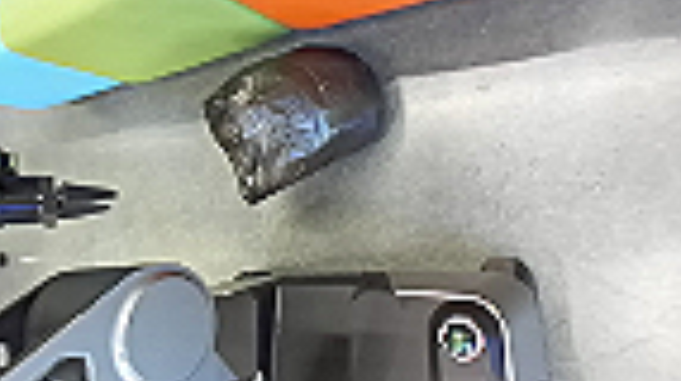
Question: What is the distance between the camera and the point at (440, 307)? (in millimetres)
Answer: 577

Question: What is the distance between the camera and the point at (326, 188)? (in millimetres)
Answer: 1006

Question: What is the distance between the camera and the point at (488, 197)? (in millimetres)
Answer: 813

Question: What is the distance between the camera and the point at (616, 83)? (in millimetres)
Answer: 714

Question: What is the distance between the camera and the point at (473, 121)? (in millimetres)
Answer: 831

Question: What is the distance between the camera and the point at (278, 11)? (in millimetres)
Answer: 843

